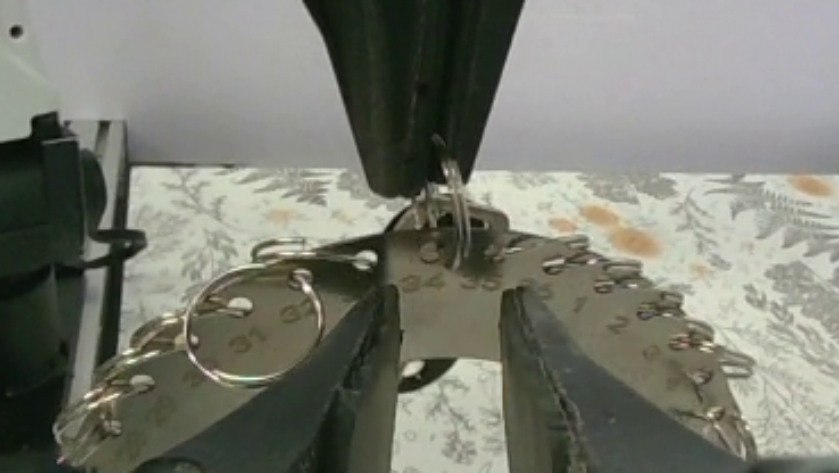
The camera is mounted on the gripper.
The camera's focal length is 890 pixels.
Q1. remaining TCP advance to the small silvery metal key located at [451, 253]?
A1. 1.0 centimeters

